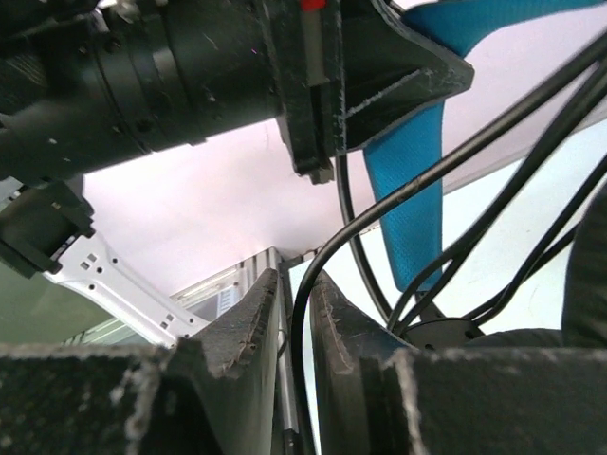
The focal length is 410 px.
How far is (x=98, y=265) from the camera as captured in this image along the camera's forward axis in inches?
16.57

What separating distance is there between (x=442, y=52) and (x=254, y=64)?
0.091 m

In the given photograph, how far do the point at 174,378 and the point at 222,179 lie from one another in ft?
2.298

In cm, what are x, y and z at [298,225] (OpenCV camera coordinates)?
(-1.1, -0.4, 79.7)

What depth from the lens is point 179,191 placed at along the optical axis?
0.722 metres

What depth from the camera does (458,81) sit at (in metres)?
0.199

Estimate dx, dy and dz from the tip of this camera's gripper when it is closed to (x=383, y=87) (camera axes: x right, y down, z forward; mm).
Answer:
(40, -80, 33)

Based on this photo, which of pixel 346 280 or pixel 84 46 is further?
pixel 346 280

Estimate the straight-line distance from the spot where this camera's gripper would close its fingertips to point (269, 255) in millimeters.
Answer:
662

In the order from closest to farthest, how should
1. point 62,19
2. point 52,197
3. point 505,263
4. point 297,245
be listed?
1. point 62,19
2. point 52,197
3. point 505,263
4. point 297,245

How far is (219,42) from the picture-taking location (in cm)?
14.0

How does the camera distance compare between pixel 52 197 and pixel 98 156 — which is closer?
pixel 98 156

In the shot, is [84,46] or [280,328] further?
[280,328]

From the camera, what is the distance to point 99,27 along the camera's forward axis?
0.141 m

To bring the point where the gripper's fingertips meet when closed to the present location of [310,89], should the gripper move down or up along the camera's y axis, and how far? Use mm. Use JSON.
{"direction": "up", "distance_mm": 71}

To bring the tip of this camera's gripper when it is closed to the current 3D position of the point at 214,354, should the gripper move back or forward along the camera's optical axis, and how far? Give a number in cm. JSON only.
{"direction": "back", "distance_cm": 7.6}

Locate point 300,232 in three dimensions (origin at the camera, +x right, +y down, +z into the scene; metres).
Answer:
(-0.007, 0.010, 0.810)

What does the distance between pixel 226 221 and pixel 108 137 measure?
63.0 centimetres

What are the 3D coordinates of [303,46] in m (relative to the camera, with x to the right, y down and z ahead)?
(0.000, -0.060, 0.135)

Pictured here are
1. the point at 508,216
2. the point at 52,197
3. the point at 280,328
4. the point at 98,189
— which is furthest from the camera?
the point at 98,189

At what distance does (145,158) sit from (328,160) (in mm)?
578

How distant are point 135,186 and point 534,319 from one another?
0.634 m

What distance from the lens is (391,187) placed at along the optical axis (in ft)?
0.668

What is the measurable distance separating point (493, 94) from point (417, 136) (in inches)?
22.16

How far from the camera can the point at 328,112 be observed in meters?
0.166

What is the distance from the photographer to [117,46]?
0.138 metres

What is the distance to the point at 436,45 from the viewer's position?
7.12 inches
